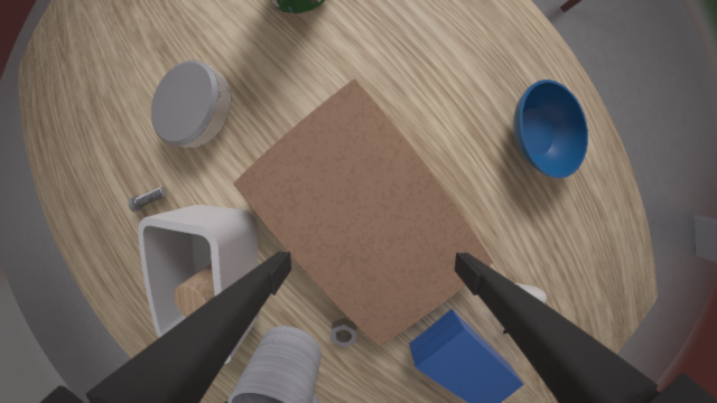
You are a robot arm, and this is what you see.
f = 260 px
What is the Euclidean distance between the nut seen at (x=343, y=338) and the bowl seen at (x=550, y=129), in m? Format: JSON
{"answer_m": 0.313}
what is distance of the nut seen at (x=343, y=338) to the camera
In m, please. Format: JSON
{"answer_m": 0.249}
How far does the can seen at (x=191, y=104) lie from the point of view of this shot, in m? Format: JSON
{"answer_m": 0.194}
